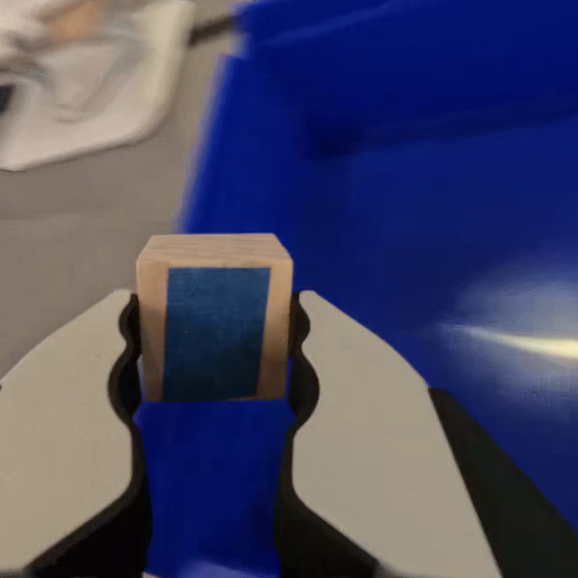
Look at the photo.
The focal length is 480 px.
### Say the depth of the spot at column 483, row 94.
A. 64.5 centimetres B. 30.4 centimetres C. 137.0 centimetres
B

### Please tell me the depth of the spot at column 497, row 32 as seen from the camera.
A. 48.0 centimetres B. 27.4 centimetres
B

### I'd like the distance from the camera to the spot at column 539, row 131.
A. 29.4 centimetres B. 85.2 centimetres C. 145.2 centimetres D. 50.0 centimetres
A

### How far into the scene is the spot at column 453, row 203, counting from the camera?
A. 58.0 centimetres B. 29.3 centimetres
B

### Please compute the straight-line distance between the spot at column 130, row 122 and the spot at column 453, row 203.
A. 44.0 centimetres B. 29.7 centimetres
B

### What's the depth to the spot at column 539, row 262?
A. 26.2 centimetres B. 54.8 centimetres
A

### Tell me how far into the scene the spot at column 486, row 375 sits, measured from the camera.
A. 24.8 centimetres B. 48.8 centimetres C. 96.1 centimetres D. 189.2 centimetres
A

